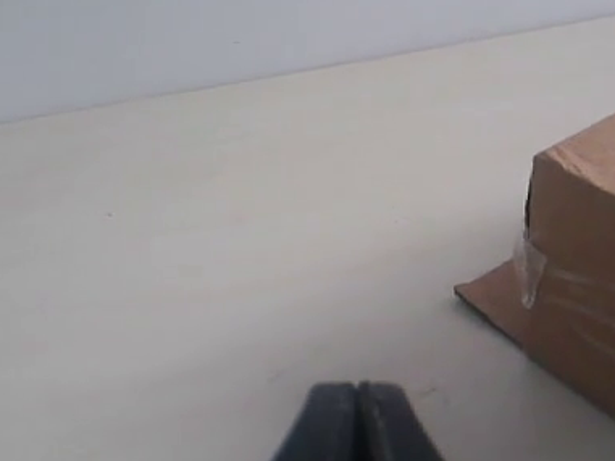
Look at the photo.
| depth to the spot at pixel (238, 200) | 20.2 in |
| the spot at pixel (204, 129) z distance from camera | 23.9 in |
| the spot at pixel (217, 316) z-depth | 16.5 in |
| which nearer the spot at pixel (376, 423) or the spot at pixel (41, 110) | The spot at pixel (376, 423) |
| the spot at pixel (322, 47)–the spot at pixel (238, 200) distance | 8.2 in |
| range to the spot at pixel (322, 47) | 26.1 in |
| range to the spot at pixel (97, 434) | 14.5 in |
